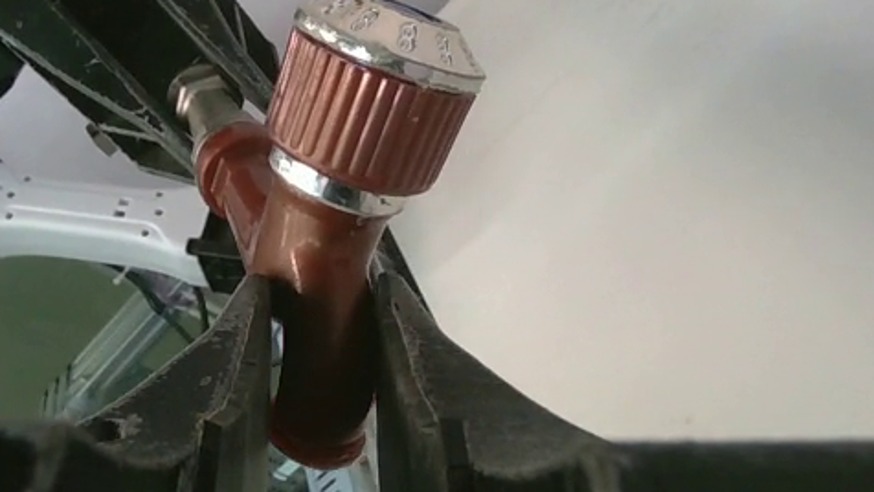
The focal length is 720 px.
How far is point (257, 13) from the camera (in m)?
0.779
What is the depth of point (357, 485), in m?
0.502
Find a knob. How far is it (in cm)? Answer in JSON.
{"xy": [373, 96], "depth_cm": 12.3}
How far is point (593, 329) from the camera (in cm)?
42.9
